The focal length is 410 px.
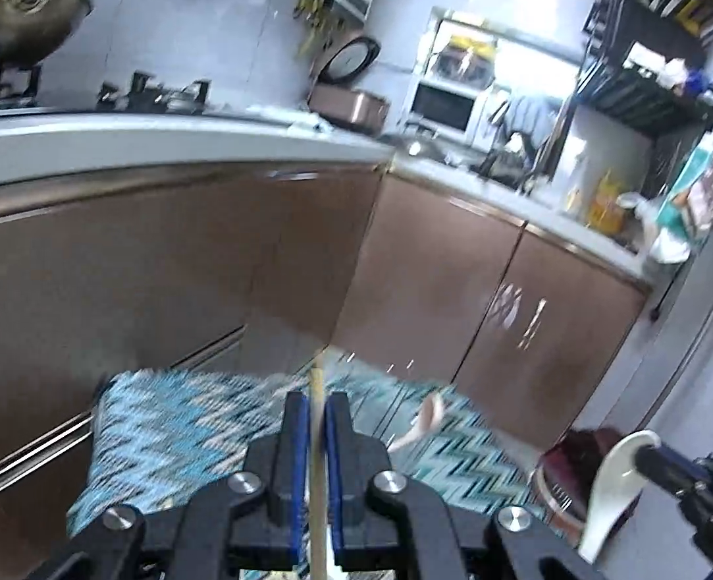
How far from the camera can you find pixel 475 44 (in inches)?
56.38

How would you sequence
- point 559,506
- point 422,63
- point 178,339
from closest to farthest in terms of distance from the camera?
point 178,339 < point 559,506 < point 422,63

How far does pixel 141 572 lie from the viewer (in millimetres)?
56

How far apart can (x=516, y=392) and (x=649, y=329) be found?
19.39 inches

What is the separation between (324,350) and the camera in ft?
4.722

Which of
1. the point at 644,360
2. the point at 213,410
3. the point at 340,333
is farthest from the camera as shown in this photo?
the point at 340,333

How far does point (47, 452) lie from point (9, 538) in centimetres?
17.8

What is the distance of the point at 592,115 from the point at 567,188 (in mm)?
347

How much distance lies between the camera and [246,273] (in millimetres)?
719

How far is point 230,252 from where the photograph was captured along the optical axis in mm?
641

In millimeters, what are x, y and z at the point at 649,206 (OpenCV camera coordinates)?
(820, -231, 891)

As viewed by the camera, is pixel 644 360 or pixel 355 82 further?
pixel 355 82

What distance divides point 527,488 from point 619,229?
1.249m

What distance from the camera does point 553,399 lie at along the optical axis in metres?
1.195

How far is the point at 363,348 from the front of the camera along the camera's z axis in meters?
1.412

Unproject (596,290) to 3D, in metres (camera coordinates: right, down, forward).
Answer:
(0.723, 0.000, 1.061)

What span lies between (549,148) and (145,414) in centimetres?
164.4

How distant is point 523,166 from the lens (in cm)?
147.7

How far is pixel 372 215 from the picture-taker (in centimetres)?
126.2

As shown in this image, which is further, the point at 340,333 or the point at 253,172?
the point at 340,333

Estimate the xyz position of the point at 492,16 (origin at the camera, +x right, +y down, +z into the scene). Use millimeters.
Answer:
(622, -1184, 1404)

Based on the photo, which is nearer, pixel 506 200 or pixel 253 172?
pixel 253 172

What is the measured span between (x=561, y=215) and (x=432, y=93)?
0.850 meters
